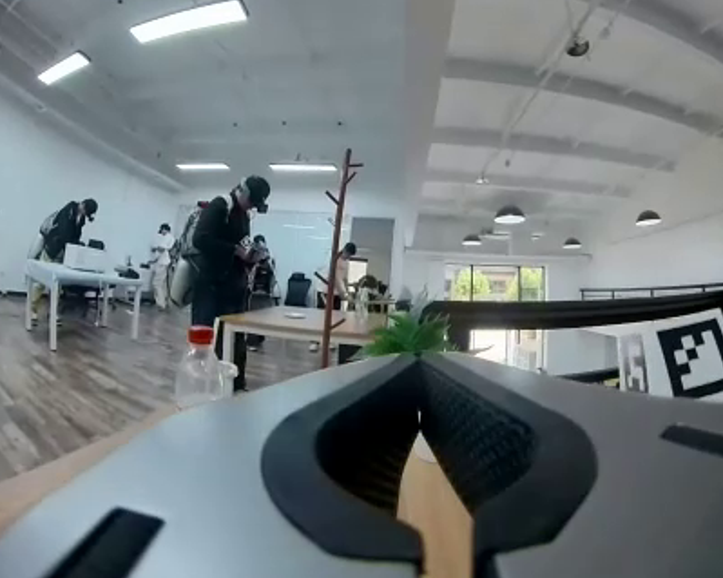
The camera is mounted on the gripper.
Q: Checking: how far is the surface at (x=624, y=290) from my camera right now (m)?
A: 4.79
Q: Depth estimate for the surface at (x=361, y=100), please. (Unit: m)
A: 3.71
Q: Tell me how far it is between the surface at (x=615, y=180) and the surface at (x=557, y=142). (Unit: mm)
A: 2453
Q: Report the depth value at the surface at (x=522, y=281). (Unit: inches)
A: 243
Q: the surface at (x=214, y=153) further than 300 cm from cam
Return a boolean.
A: True
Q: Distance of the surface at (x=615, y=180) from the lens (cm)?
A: 443
